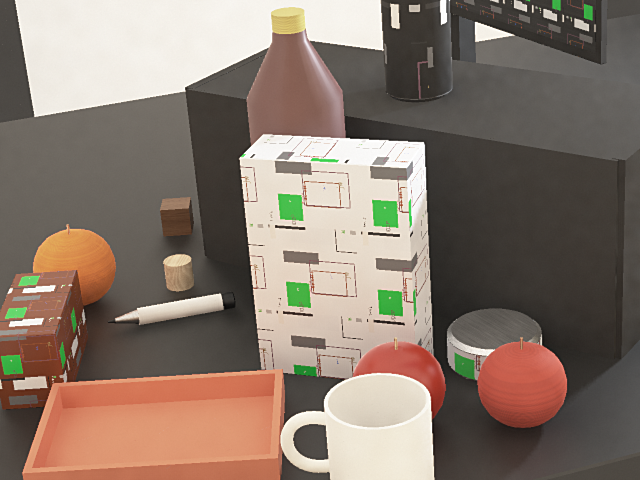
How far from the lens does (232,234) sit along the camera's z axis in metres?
1.485

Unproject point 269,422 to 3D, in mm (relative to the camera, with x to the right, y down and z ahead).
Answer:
(-43, 157, 1205)

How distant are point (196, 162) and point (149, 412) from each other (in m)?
0.335

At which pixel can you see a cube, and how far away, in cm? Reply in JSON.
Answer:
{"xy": [177, 216], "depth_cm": 157.2}

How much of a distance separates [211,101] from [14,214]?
14.54 inches

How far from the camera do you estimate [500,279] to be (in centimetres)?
130.3

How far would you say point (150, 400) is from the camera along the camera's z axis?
124.8cm

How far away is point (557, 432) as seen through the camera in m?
1.165

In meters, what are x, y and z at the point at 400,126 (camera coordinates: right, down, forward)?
(0.075, -0.105, 1.301)

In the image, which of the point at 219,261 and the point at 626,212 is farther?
the point at 219,261

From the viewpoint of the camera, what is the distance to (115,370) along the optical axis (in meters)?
1.313

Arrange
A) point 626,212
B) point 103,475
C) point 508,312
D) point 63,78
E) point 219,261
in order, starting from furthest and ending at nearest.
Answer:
point 63,78, point 219,261, point 508,312, point 626,212, point 103,475

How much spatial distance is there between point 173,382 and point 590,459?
0.369 meters

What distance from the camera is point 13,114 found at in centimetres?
289.5

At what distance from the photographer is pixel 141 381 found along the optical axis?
4.067ft

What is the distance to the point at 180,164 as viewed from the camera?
1.781 metres

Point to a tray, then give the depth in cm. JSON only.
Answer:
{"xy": [162, 429], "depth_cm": 120.8}

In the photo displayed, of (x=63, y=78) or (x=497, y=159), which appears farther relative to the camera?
(x=63, y=78)

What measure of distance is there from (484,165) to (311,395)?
0.259m
